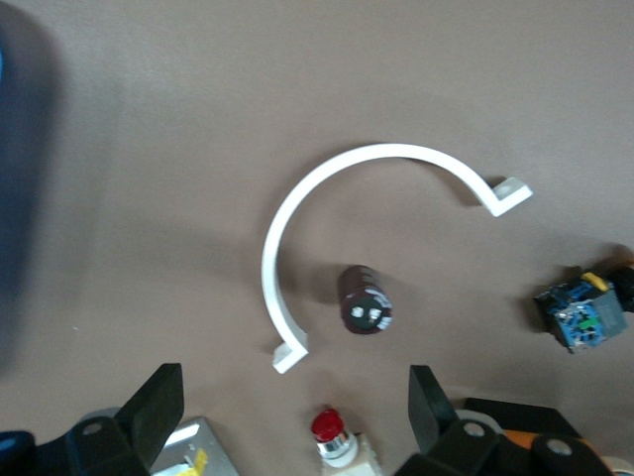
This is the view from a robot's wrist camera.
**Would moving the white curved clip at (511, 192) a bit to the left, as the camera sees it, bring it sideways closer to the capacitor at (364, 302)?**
yes

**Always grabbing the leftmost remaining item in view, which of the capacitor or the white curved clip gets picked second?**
the white curved clip

